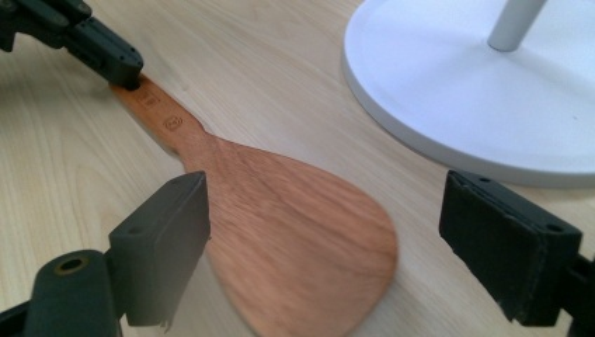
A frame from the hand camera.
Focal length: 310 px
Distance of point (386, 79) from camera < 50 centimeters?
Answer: Yep.
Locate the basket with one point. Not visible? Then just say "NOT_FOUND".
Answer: NOT_FOUND
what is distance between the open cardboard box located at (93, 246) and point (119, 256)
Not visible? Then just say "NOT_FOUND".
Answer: NOT_FOUND
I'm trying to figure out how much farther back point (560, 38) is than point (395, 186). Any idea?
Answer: The gap is 4.5 centimeters.
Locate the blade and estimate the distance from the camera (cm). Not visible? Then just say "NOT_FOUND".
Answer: (302, 239), 12.9 centimeters
